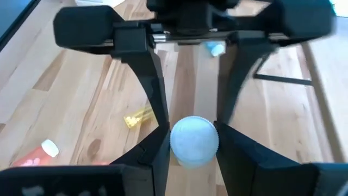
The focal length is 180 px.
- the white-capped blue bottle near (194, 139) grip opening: 1.0 in
